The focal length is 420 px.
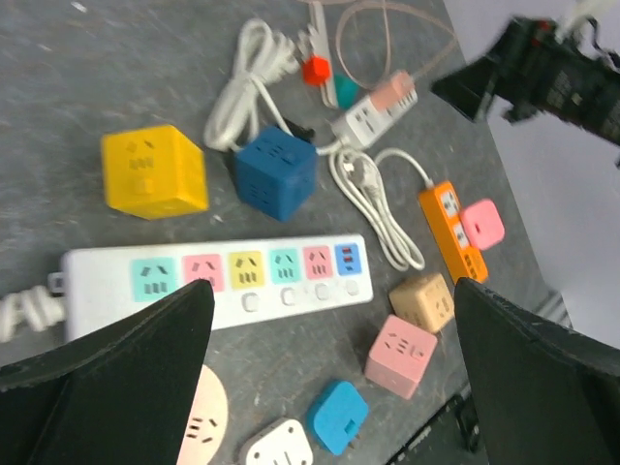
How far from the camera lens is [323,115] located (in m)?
0.533

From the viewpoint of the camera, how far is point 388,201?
0.573 meters

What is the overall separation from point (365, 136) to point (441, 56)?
12.39 inches

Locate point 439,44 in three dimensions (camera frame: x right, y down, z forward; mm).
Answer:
(230, -335, 729)

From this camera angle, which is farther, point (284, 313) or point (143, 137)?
point (284, 313)

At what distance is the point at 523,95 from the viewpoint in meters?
0.392

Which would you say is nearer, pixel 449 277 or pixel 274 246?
pixel 274 246

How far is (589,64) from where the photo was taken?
35.4 cm

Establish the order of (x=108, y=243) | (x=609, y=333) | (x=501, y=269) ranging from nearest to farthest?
(x=108, y=243), (x=501, y=269), (x=609, y=333)

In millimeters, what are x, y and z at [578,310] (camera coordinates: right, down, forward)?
(528, 153, 784)

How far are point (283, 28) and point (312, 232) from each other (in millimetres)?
259

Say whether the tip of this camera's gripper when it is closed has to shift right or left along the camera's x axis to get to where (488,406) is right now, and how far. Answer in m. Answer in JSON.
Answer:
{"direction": "right", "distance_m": 0.042}

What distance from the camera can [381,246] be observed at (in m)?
0.545

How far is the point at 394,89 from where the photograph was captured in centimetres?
51.6

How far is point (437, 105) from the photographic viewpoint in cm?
68.6

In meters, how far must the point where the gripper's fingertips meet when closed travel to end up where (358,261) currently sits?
0.335

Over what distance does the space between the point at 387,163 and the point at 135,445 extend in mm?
535

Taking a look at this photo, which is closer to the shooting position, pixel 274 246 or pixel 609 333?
pixel 274 246

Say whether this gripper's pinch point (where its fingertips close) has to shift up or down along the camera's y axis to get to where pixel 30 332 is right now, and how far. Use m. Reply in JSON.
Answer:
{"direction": "down", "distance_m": 0.056}

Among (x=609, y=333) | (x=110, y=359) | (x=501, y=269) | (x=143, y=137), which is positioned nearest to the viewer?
(x=110, y=359)

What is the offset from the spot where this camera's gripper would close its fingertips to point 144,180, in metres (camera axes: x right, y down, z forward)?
(-0.133, -0.059, 0.178)

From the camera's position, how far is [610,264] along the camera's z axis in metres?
0.716

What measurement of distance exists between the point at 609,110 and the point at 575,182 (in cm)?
43.5

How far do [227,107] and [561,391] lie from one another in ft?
1.323

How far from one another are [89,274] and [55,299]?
0.093 feet

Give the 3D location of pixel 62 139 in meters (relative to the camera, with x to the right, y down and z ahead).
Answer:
(-0.206, -0.077, 0.361)

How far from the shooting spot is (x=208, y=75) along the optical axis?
452 millimetres
